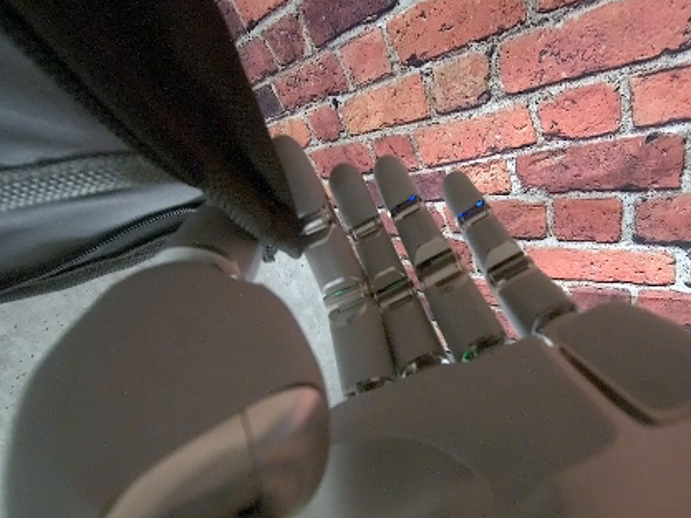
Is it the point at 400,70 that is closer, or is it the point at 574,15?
the point at 574,15

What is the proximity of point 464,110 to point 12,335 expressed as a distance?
90.0cm

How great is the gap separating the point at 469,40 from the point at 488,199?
217 millimetres

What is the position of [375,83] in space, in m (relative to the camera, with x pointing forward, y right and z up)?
(0.588, 0.050, 0.251)

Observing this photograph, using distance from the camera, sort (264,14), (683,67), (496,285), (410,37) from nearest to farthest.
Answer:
(496,285) → (683,67) → (410,37) → (264,14)

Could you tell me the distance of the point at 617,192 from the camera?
0.443m

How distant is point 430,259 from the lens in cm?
11.9

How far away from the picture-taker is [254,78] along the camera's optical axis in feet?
2.554

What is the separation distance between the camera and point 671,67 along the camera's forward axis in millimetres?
349

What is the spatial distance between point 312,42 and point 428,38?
0.220 m

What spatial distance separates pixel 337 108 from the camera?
2.217 ft

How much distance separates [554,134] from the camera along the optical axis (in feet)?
1.495

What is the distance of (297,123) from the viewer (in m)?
0.773

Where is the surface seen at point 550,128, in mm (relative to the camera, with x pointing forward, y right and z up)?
(453, 262, 152)

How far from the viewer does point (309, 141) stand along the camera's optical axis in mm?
784

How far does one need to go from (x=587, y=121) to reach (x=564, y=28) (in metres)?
0.101

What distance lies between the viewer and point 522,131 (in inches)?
18.76

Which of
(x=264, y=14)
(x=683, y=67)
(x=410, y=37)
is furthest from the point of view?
(x=264, y=14)

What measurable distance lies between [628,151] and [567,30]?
149 mm

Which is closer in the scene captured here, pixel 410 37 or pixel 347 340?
pixel 347 340

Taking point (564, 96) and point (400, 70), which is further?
point (400, 70)

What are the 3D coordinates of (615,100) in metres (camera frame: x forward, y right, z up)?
(0.395, 0.304, 0.164)

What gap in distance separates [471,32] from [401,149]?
20.2 cm
